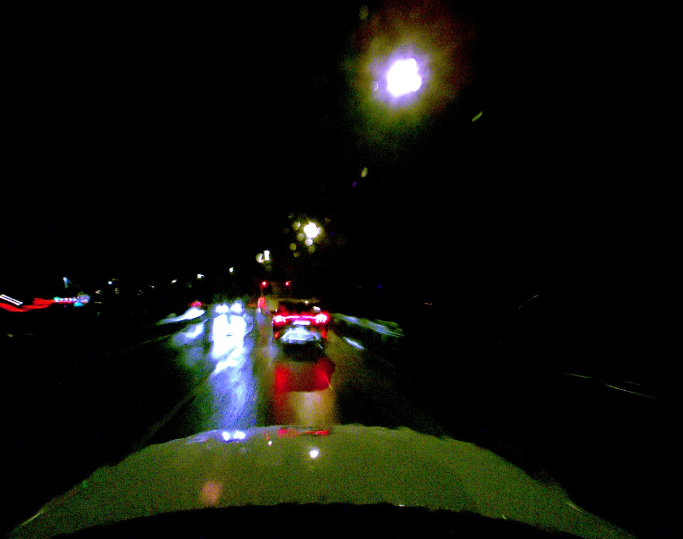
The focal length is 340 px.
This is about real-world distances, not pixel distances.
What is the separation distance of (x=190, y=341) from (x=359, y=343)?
6.28 m

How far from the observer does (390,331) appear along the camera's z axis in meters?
9.59

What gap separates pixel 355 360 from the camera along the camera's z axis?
27.6ft

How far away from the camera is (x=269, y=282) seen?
2673 cm

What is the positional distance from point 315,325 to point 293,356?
4.26 feet

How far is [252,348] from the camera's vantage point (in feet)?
33.5

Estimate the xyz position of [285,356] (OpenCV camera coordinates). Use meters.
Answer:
(-1.50, 2.30, 8.97)

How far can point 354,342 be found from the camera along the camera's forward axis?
1132 cm

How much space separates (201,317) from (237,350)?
1931 cm

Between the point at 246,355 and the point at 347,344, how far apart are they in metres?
3.42

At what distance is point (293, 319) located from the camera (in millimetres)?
9534

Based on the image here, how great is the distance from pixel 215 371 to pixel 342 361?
300cm

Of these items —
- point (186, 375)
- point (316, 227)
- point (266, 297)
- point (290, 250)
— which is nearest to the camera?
point (186, 375)

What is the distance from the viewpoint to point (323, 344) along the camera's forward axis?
9.63m

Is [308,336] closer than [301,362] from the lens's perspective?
No

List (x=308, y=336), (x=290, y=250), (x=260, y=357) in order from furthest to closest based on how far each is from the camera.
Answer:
(x=290, y=250) → (x=308, y=336) → (x=260, y=357)

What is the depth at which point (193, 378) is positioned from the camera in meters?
6.28

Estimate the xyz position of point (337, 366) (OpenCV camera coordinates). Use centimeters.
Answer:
(-8, 214, 758)

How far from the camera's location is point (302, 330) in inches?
375

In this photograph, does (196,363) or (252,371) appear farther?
(196,363)

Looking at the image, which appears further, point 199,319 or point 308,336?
point 199,319

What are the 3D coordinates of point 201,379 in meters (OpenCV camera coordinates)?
(-2.71, 2.09, 6.28)

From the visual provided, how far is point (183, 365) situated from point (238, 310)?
1071 inches
